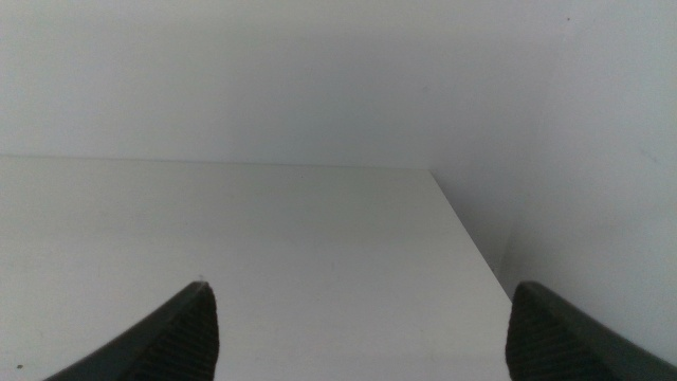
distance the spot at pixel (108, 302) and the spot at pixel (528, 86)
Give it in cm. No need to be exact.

Approx. 55 centimeters.

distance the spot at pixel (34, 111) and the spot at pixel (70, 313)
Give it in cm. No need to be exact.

Approx. 34 centimeters.

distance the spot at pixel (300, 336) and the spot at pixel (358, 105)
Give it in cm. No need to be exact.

Approx. 34 centimeters.

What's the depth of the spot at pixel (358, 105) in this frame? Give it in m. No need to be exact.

Approx. 0.63 meters.

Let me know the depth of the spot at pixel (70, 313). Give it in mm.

Approx. 374 millimeters.

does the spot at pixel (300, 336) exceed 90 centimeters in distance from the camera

No.

